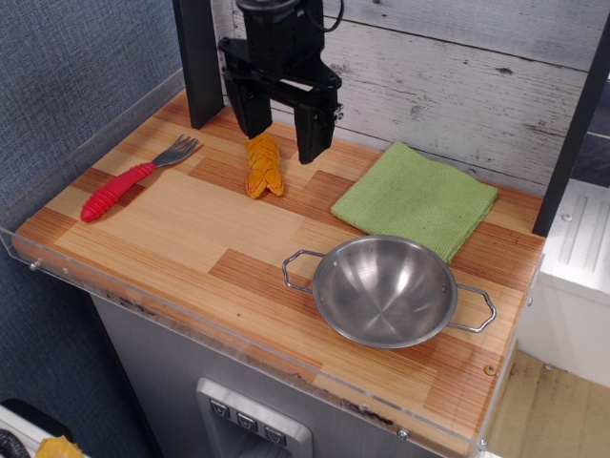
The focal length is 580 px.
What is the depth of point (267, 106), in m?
0.43
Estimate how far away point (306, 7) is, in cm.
35.6
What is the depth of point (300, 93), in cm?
37.8
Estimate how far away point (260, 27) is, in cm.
35.0
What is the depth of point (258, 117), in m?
0.43
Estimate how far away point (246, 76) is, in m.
0.40
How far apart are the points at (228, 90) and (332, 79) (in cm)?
8.9
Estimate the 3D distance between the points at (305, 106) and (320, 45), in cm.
5.0
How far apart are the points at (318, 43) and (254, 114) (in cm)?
7.3
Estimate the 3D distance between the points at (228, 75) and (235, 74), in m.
0.005
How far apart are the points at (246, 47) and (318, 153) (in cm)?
8.6
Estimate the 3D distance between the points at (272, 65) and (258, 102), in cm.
6.0
